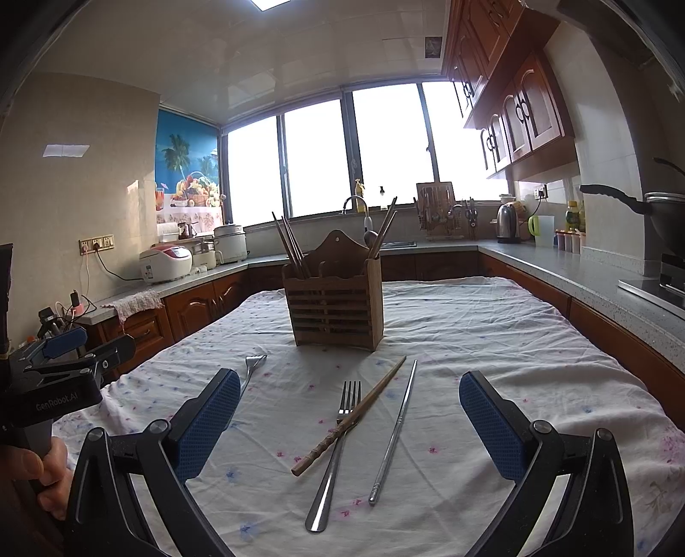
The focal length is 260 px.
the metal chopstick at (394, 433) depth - 216 millimetres
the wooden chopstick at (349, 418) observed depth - 236 millimetres
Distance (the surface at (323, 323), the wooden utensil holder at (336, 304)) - 40 millimetres
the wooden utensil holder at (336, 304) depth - 400 millimetres
